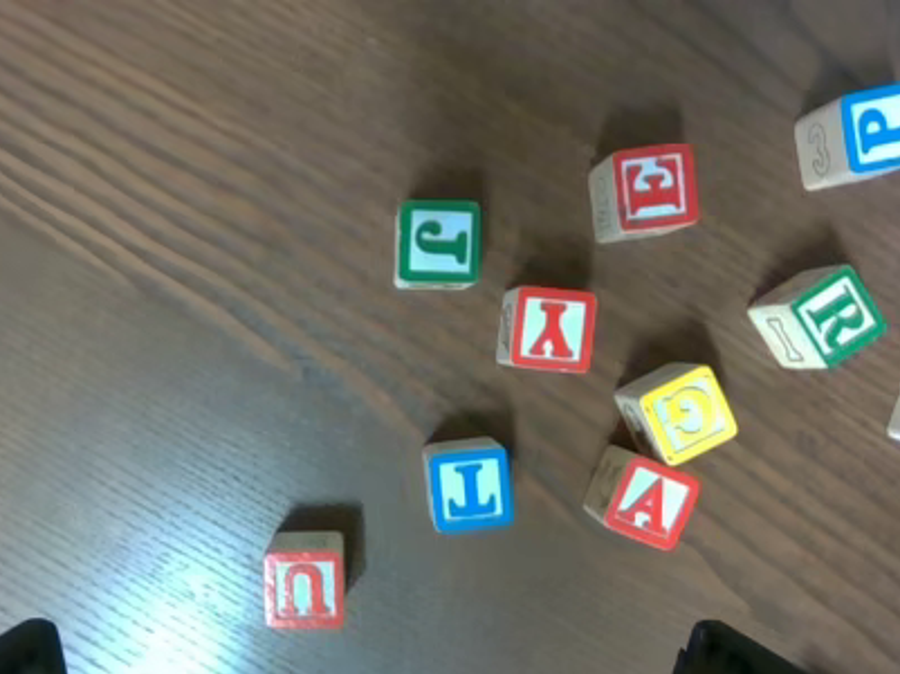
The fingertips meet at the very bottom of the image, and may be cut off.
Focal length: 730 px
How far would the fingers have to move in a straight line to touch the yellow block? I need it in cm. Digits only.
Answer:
22.1
